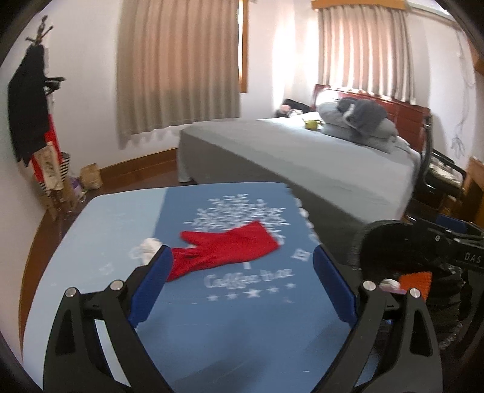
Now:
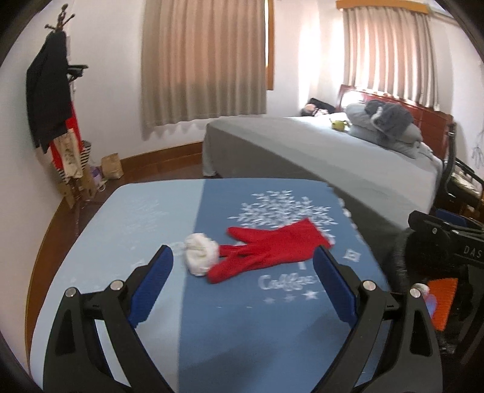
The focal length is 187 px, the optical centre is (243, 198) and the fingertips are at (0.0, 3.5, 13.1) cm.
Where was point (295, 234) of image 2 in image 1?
[242, 235]
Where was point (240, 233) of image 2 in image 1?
[192, 236]
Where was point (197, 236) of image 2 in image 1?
[149, 241]
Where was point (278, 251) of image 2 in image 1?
[224, 252]
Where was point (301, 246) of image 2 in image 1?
[247, 247]
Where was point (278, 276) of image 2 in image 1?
[223, 275]
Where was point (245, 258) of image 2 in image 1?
[193, 259]
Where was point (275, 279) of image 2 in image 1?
[220, 278]
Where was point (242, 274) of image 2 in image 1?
[190, 274]
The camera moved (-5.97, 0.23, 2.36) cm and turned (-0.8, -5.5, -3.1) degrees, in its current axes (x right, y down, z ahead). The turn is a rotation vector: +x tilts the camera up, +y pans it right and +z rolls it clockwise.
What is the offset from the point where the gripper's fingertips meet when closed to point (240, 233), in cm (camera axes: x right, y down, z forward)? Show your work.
Same point in image 1: (192, 236)
Lens distortion: too large to triangulate
Depth ≈ 30.1 cm
Right of the camera = (x - centre x) × depth / focal length = (240 - 243) × 30.1 / 187 = -0.5 cm
Down from the camera = (y - centre y) × depth / focal length = (233 - 198) × 30.1 / 187 = 5.6 cm
Offset = (right, down, depth) - fingertips = (-0.5, 5.6, 30.1) - (0.0, 3.5, 13.1) = (-0.5, 2.1, 17.0) cm
Between the fingers? no
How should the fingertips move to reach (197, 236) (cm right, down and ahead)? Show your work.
Same point in image 1: (149, 241)
Lens distortion: too large to triangulate
Depth ≈ 24.1 cm
Right of the camera ≈ -6.2 cm
Down from the camera ≈ 5.1 cm
Offset = (right, down, depth) - fingertips = (-6.2, 5.1, 24.1) - (0.0, 3.5, 13.1) = (-6.2, 1.6, 11.0) cm
Between the fingers? no
